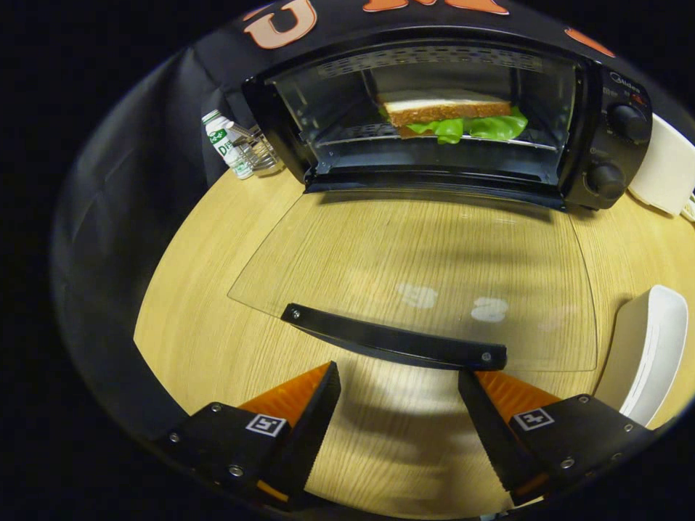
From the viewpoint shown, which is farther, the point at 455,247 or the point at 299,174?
the point at 299,174

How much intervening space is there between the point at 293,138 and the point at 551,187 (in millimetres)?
242

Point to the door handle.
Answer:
(393, 339)

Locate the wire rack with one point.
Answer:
[357, 133]

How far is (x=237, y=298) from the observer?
238 mm

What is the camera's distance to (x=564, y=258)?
134 millimetres

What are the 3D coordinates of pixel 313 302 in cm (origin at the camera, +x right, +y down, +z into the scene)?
(-3.0, 4.0, 19.7)

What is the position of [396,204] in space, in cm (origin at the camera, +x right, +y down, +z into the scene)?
(4.6, -6.3, 22.3)

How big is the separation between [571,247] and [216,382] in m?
0.380

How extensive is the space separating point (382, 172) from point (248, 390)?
0.265 metres

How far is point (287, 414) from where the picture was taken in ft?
0.273

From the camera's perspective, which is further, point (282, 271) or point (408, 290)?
point (282, 271)

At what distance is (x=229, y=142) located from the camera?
0.334 metres

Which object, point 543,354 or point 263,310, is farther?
point 263,310

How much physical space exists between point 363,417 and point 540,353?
0.133 meters

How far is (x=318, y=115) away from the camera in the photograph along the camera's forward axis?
210 mm

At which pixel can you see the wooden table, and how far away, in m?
(212, 326), 0.236 m

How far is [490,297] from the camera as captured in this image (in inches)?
5.65

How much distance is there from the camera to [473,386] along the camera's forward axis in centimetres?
9.4

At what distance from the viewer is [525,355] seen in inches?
4.38
